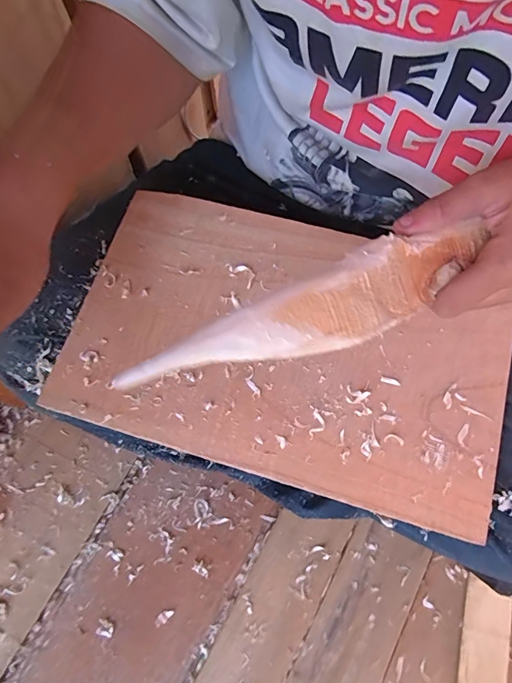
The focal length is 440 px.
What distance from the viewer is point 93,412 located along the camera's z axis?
326mm

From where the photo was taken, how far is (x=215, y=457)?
1.019 ft

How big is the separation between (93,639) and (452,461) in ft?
1.436

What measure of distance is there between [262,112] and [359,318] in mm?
248

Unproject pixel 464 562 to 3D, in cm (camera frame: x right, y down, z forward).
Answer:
(16.5, 17.5, 33.4)

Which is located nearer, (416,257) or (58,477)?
(416,257)

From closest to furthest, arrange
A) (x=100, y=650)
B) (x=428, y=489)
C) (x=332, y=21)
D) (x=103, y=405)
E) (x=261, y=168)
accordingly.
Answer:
(x=332, y=21)
(x=428, y=489)
(x=103, y=405)
(x=261, y=168)
(x=100, y=650)

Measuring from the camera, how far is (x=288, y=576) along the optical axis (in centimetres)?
48.9

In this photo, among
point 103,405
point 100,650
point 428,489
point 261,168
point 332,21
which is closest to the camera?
point 332,21

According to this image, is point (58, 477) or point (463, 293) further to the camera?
point (58, 477)

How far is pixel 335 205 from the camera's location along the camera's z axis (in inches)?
15.61

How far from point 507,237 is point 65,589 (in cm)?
54.8

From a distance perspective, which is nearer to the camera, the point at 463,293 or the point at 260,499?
the point at 463,293

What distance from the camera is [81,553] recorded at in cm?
50.2

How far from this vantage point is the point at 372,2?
0.222m

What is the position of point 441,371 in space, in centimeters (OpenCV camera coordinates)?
(13.8, 2.2, 31.9)

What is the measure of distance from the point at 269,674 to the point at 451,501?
0.330 m

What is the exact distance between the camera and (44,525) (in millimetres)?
507

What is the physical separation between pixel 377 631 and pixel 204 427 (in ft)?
1.141

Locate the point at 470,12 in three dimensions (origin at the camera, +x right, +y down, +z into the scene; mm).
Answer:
(102, -154, 207)

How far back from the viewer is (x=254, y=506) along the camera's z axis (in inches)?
20.38

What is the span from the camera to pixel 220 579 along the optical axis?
49.5 cm

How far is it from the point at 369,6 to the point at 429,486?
28.3cm
